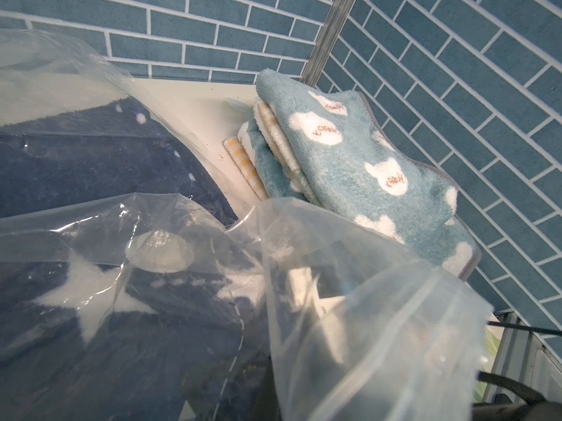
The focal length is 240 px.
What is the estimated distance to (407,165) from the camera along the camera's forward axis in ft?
1.124

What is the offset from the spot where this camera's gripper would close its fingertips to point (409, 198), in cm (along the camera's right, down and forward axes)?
(16.8, -6.9, 21.8)

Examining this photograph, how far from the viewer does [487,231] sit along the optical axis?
477mm

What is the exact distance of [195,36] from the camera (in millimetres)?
452

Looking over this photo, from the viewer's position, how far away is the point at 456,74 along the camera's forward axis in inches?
17.96

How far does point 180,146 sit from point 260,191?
12.4 cm

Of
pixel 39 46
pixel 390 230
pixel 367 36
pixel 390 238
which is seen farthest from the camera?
pixel 367 36

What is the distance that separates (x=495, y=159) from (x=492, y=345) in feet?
1.049

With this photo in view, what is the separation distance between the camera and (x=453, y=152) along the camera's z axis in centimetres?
48.8

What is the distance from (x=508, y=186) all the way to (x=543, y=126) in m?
0.101

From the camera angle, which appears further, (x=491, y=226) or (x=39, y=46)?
(x=491, y=226)

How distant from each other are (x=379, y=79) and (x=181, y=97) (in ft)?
1.440

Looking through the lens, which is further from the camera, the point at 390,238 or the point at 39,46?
the point at 39,46

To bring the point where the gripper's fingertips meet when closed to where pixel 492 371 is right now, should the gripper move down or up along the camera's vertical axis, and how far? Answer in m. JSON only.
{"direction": "down", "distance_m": 0.194}

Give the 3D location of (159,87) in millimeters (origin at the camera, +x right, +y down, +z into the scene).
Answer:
(-213, -201, 427)

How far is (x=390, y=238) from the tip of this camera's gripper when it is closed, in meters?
0.206

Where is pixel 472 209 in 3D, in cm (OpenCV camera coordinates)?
(40.2, -0.1, 48.8)

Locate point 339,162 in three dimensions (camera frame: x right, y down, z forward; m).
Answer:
(0.072, -0.054, 0.293)

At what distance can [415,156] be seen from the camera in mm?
547

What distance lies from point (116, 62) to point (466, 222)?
729mm

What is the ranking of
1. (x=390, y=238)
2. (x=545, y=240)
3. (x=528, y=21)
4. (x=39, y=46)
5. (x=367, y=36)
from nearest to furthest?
(x=390, y=238)
(x=39, y=46)
(x=528, y=21)
(x=545, y=240)
(x=367, y=36)

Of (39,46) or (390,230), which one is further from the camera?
(39,46)

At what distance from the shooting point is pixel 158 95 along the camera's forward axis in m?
0.415

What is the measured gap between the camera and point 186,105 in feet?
1.402

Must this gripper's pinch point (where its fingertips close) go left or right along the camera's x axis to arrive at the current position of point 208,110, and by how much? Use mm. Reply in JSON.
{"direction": "left", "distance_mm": 135}

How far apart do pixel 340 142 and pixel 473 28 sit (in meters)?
0.360

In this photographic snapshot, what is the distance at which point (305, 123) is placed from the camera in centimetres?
29.9
